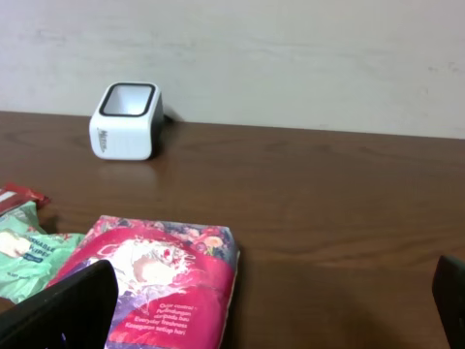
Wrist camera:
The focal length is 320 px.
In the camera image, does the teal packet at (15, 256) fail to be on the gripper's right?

yes

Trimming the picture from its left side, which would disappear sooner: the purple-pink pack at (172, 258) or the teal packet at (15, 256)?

the teal packet

